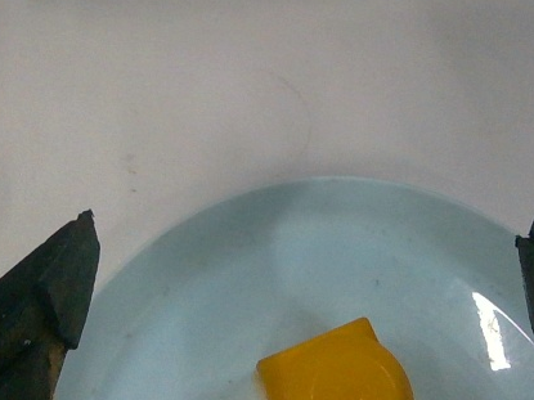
Gripper aimed at the pale blue plate seen at 283,263, within 1 in?
Answer:
No.
left/right + up/down from the gripper axis to the yellow block seen at 337,376
A rough figure will do.
Answer:
Right: 0 in, down: 1 in.
How much reach is still needed along the approach axis to get level with the pale blue plate seen at 283,263? A rough figure will do.
Answer:
About 2 in.
